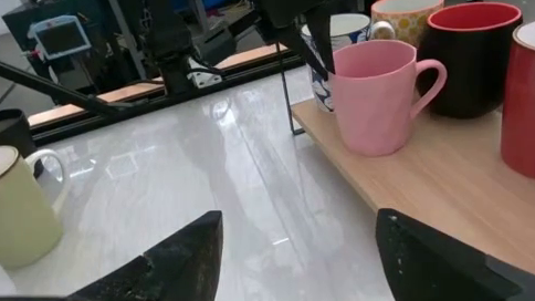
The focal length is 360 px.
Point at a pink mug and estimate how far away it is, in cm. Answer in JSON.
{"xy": [370, 128], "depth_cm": 36.0}
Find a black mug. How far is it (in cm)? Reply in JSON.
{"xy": [467, 39], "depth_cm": 33.0}
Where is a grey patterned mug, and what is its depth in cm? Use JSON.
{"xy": [352, 29], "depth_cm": 39.6}
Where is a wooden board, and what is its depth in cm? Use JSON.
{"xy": [447, 182], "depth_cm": 33.4}
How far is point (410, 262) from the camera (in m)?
0.09
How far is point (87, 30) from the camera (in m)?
2.53
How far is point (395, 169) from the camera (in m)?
0.36
